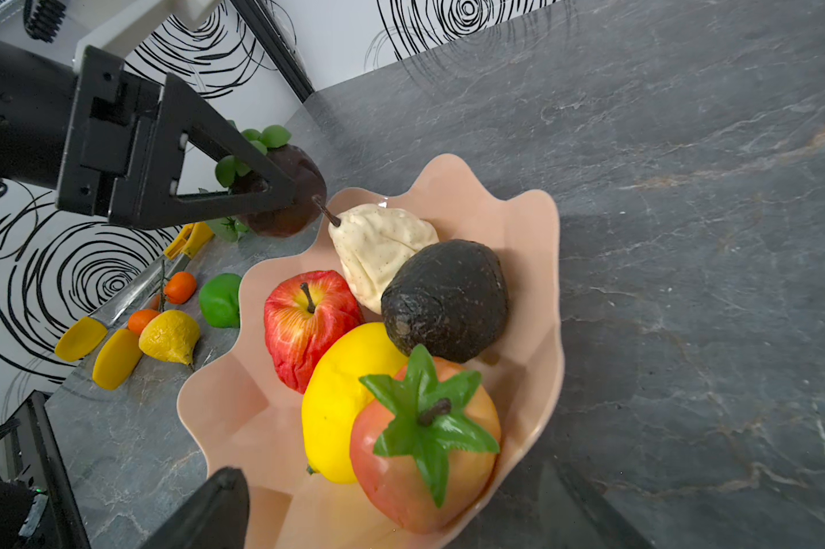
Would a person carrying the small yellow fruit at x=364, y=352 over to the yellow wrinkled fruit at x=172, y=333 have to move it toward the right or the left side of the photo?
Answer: left
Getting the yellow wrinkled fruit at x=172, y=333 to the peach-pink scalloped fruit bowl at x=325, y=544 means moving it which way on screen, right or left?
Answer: right
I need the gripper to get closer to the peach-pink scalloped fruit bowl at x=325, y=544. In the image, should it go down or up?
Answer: down
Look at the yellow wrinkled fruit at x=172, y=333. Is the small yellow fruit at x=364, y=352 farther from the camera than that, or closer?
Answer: closer
